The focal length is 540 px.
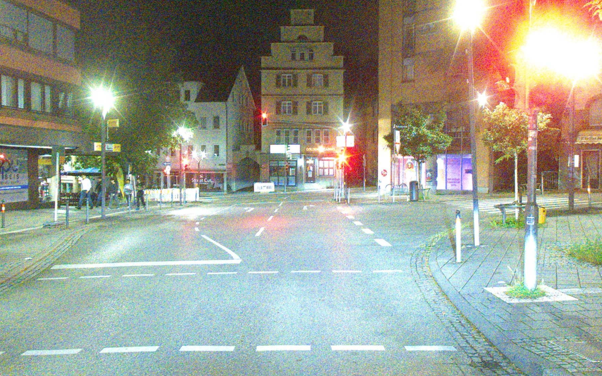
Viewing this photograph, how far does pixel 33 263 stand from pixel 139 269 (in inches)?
108

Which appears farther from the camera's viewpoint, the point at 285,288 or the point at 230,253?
the point at 230,253

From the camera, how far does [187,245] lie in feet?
43.5

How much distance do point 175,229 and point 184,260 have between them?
739 cm

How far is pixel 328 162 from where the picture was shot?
63.7 metres

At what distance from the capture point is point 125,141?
33.1 meters

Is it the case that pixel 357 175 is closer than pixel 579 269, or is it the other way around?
pixel 579 269

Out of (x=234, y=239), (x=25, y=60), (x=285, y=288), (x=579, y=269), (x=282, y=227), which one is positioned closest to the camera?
(x=285, y=288)

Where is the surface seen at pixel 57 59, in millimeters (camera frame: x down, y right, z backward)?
(-6465, -12780, -28829)

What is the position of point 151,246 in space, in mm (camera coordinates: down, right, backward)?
(1352, -3635, -13360)

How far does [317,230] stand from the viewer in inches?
652

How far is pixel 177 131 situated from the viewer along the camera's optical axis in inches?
1382

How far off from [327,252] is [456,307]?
16.7 feet

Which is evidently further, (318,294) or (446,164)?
(446,164)

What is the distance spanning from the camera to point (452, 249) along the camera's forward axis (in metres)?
11.3

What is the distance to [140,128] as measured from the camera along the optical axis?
121 ft

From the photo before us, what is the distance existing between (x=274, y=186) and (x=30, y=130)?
38459 millimetres

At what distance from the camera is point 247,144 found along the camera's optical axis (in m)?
63.3

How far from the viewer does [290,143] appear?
62487mm

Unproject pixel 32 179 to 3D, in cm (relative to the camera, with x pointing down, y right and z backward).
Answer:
(-39, -1312, -2691)

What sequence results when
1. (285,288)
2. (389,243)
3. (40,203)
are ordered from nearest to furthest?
(285,288) < (389,243) < (40,203)

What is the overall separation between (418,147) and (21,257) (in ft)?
77.8

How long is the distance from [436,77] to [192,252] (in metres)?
30.1
